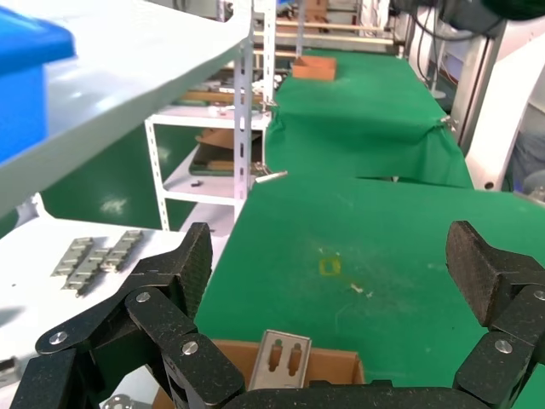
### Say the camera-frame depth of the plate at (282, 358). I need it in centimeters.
I'd estimate 35.6 cm.

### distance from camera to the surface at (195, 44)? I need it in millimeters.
Maybe 489 mm.

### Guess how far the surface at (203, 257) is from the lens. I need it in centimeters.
14.6 cm, roughly.

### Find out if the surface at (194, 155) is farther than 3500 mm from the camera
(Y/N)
N

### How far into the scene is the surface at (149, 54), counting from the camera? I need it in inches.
The camera is 16.4 in from the surface at (149, 54).

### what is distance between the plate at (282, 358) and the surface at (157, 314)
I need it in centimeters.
Close to 28.3 cm.

